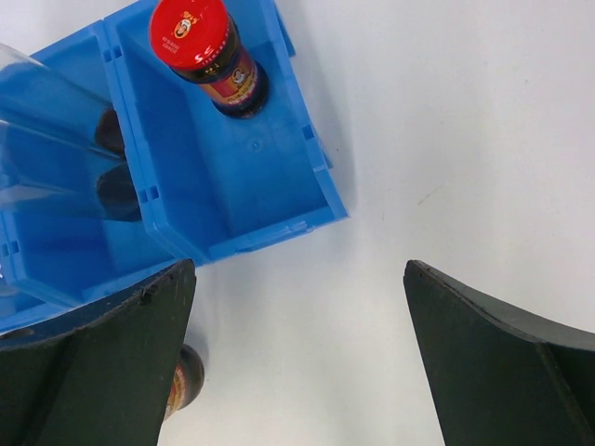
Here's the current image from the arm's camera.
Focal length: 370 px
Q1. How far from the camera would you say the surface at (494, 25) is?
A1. ~362mm

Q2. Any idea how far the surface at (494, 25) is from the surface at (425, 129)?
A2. ~124mm

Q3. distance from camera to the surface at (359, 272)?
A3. ~377mm

